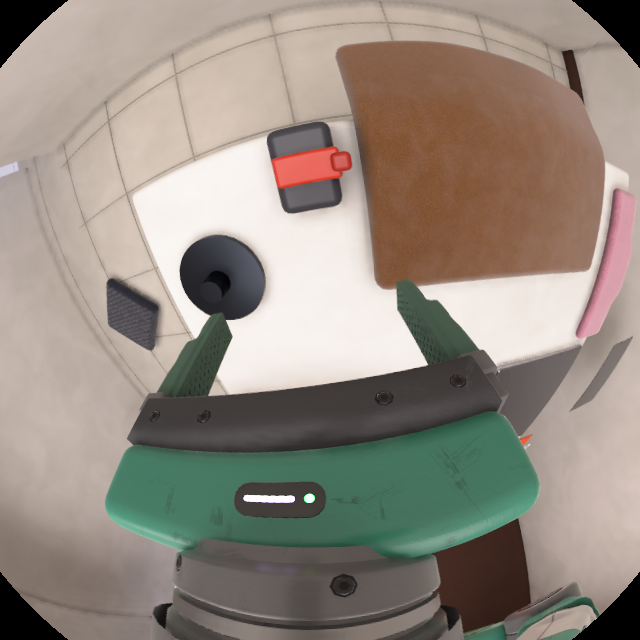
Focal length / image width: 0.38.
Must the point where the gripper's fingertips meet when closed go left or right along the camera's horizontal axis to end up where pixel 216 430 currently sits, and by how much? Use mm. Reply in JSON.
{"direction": "left", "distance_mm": 21}

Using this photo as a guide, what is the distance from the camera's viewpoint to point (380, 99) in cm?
23.0

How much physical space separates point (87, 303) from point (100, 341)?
0.431m

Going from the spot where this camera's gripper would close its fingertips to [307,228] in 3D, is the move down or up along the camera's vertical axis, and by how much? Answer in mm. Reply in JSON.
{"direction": "up", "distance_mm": 146}

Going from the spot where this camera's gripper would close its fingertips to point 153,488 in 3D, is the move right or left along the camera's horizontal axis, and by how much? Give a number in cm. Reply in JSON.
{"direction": "left", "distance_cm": 3.4}

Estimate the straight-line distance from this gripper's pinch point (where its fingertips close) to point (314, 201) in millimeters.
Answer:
225

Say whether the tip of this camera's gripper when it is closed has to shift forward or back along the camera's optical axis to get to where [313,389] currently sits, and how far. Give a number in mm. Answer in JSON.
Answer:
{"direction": "back", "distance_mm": 87}

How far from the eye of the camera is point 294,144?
10.43 inches

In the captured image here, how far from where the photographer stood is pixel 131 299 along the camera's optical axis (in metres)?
1.277

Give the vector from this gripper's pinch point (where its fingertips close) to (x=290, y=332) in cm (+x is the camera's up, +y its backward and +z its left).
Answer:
(-3.3, -36.7, 5.6)

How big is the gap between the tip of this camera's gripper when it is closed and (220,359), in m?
0.062

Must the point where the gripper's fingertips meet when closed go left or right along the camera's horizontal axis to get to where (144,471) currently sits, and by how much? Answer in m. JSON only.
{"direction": "left", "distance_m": 0.040}

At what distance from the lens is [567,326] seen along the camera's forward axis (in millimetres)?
473

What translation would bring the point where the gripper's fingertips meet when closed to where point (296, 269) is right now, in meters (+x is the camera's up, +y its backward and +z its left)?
(0.085, -0.280, 0.035)

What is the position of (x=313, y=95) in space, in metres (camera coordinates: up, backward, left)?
(0.945, -0.727, 0.027)

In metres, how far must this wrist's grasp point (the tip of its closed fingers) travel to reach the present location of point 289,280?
0.306

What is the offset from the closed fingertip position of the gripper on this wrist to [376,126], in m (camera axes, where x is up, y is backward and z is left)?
(0.252, -0.098, -0.082)

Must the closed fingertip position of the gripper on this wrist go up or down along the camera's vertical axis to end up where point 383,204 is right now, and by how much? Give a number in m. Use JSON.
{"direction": "up", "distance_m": 0.159}

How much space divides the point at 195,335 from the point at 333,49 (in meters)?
1.235

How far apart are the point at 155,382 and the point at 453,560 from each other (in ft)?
10.924
